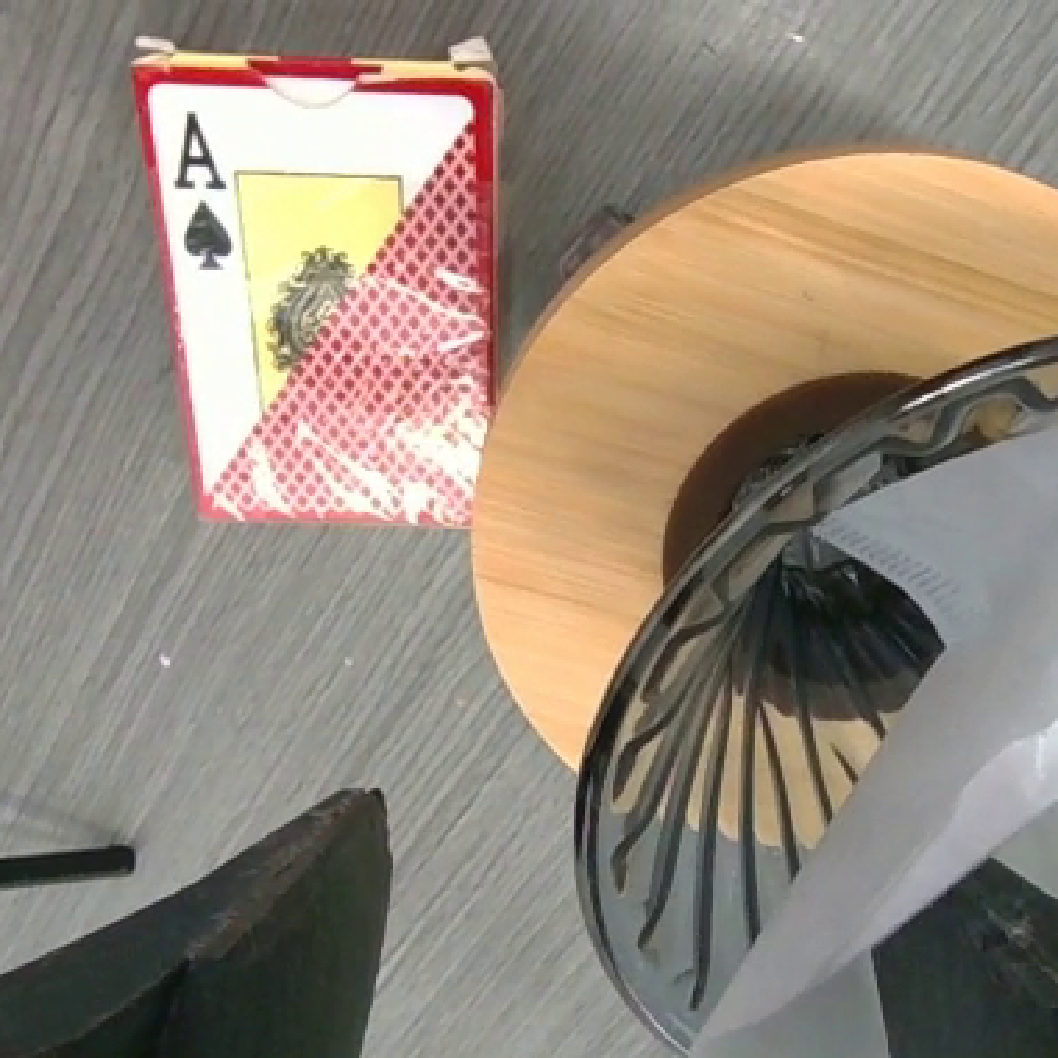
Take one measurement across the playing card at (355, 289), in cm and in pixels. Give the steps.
Real size ~ 6.3 cm
Edge pixels: (171, 288), (491, 291)
Apparent size = sqrt((491 - 171)**2 + (291 - 288)**2) = 320 px
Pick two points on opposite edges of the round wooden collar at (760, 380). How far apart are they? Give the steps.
Real size ~ 9.9 cm
Edge pixels: (477, 586), (1033, 182)
Apparent size = sqrt((1033 - 477)**2 + (586 - 182)**2) = 687 px
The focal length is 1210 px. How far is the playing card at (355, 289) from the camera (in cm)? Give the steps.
Distance = focal length * real size / apparent size = 1210 * 6.3 / 320 = 23.8 cm
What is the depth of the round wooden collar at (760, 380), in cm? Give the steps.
Distance = focal length * real size / apparent size = 1210 * 9.9 / 687 = 17.4 cm
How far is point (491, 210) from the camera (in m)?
0.23
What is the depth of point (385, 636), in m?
0.30
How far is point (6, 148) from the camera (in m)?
0.24
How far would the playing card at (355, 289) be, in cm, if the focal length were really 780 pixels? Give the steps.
Distance = focal length * real size / apparent size = 780 * 6.3 / 320 = 15.4 cm
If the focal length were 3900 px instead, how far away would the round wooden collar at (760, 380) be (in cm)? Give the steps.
Distance = focal length * real size / apparent size = 3900 * 9.9 / 687 = 56.2 cm
